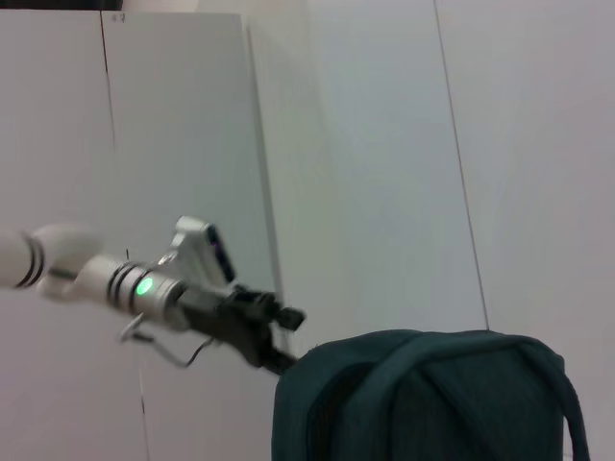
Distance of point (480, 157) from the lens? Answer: Estimated at 0.76 m.
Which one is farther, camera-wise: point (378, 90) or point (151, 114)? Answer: Point (151, 114) is further away.
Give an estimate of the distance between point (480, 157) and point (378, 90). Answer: roughly 0.26 m
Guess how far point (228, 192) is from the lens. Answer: The depth is 1.52 m.
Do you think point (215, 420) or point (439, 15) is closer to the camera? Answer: Point (439, 15).
